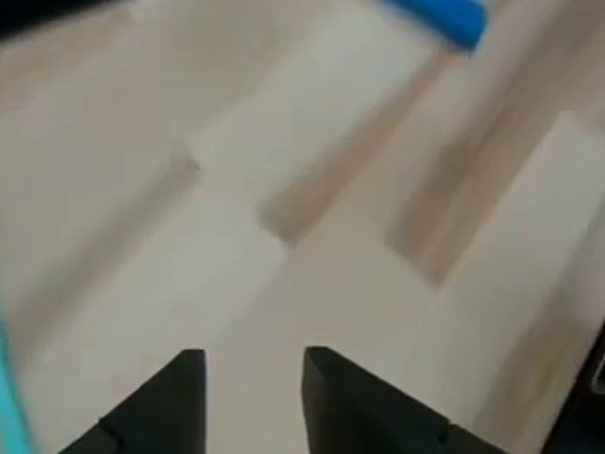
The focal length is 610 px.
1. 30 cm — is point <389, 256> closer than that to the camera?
Yes
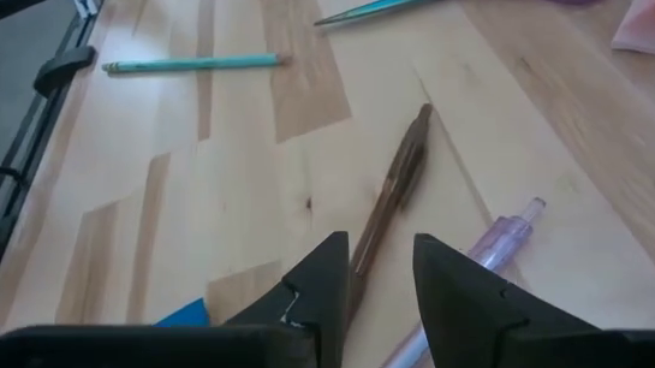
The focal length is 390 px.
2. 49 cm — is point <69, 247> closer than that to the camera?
Yes
